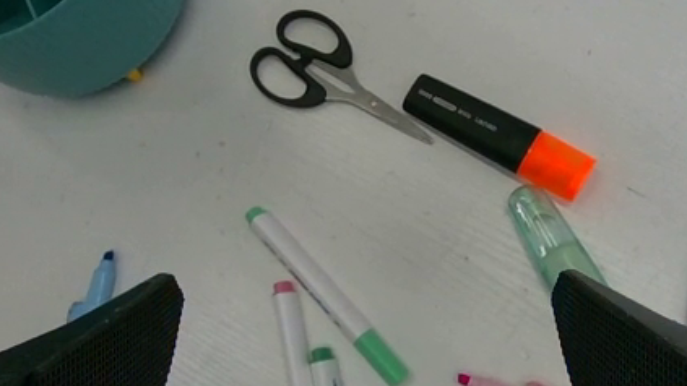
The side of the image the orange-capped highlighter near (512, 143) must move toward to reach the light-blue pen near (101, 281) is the left.
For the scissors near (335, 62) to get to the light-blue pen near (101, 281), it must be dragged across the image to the left.
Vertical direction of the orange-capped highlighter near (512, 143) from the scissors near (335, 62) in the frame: down
